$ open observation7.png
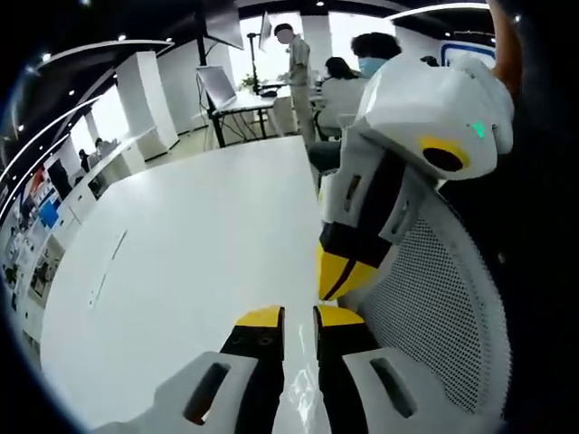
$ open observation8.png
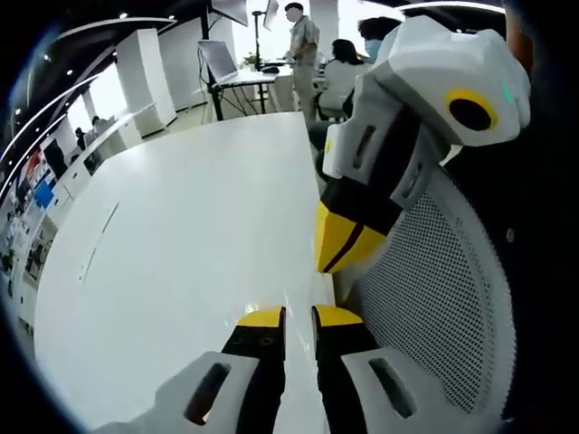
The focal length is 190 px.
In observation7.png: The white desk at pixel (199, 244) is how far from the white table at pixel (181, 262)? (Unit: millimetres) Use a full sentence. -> The distance separating the white table at pixel (181, 262) and the white desk at pixel (199, 244) is roughly 56 millimeters.
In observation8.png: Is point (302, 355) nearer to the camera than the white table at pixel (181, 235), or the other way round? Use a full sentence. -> Of the white table at pixel (181, 235) and point (302, 355), the camera is closer to point (302, 355).
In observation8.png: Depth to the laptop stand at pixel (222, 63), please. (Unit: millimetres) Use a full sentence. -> The laptop stand at pixel (222, 63) has a depth from the camera of 662 millimeters.
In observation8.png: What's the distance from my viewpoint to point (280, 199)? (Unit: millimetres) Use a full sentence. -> The depth at point (280, 199) is 358 millimeters.
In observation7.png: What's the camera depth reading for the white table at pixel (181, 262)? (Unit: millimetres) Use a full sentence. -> The range from the camera to the white table at pixel (181, 262) is 331 millimeters.
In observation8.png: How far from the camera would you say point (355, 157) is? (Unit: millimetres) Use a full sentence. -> The distance between the camera and point (355, 157) comes out to 104 millimeters.
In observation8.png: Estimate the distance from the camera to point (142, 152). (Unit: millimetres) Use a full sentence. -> The distance between the lens and point (142, 152) is 617 millimeters.
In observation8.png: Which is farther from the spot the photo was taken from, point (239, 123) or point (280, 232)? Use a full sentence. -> Measured from the camera, the farther of point (239, 123) and point (280, 232) is point (239, 123).
